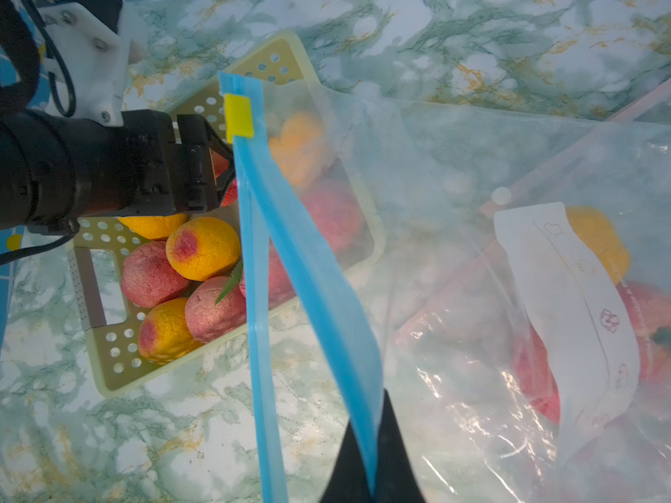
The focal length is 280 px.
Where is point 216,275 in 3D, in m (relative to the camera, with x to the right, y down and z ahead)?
(-0.125, 0.023, 0.316)

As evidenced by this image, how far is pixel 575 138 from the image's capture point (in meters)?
0.24

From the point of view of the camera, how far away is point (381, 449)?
0.224 ft

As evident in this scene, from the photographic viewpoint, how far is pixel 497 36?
275 mm

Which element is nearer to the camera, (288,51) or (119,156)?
(119,156)

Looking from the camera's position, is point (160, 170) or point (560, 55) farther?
point (560, 55)

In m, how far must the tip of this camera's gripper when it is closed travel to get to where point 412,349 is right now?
0.19

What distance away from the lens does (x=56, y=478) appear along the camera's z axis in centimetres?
38.3

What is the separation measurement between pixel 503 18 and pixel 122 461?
0.63 meters

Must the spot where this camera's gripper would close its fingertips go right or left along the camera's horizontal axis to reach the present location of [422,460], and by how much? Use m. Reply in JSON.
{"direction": "right", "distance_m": 0.072}

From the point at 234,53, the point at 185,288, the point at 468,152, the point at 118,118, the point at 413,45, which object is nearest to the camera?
the point at 118,118

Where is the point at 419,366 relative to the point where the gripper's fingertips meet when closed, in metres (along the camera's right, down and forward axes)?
(0.071, 0.053, 0.166)

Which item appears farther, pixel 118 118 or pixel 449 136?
pixel 449 136

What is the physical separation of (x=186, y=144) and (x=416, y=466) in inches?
12.59

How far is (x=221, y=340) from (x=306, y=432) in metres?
0.13

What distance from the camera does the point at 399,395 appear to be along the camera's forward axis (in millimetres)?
265

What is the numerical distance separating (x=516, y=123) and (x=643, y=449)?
0.925 ft

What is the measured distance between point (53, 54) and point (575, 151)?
39.9 centimetres

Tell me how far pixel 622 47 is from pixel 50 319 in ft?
2.37

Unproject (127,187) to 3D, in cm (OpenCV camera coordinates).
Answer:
(-13.7, -4.0, 20.1)

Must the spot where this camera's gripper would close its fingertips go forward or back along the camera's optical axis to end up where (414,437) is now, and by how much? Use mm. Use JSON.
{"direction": "forward", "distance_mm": 163}

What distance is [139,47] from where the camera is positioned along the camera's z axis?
211mm

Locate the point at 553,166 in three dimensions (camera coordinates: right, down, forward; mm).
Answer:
(207, -76, 248)

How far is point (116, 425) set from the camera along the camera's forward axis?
1.199 ft

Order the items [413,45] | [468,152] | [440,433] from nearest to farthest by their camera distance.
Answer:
[440,433]
[468,152]
[413,45]

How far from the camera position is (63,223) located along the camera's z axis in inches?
7.02

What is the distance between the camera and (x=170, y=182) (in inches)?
7.96
